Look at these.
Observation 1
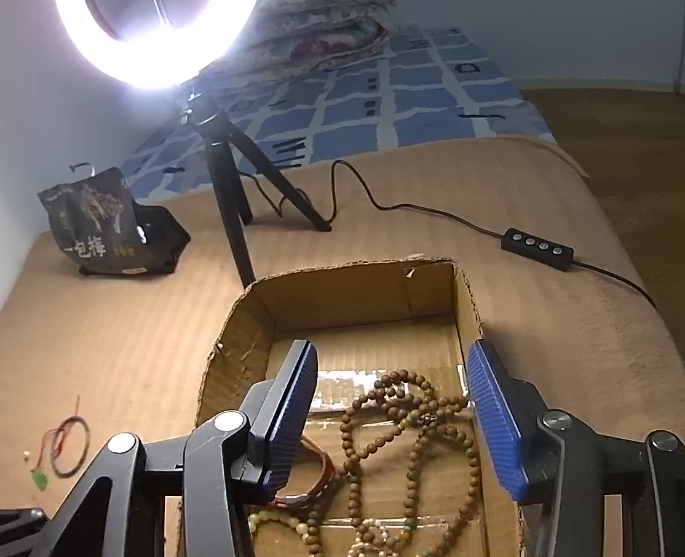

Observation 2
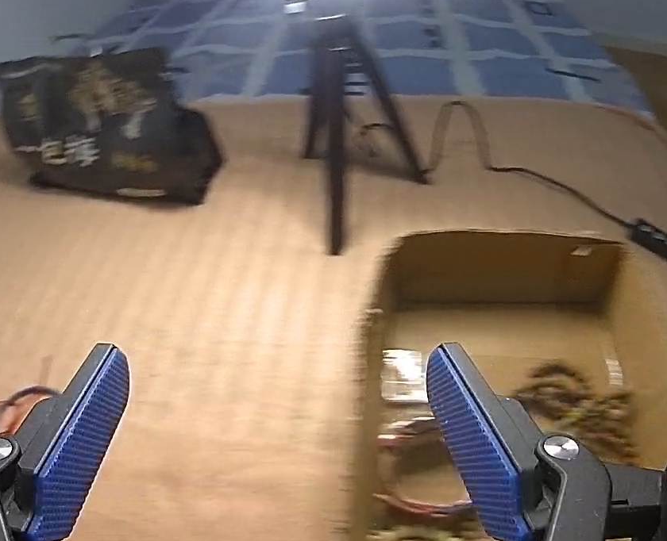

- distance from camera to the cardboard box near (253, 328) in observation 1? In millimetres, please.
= 293
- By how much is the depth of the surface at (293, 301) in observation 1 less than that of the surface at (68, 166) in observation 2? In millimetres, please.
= 131
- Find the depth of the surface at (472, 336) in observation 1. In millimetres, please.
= 225
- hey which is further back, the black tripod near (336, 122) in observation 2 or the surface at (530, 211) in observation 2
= surface at (530, 211) in observation 2
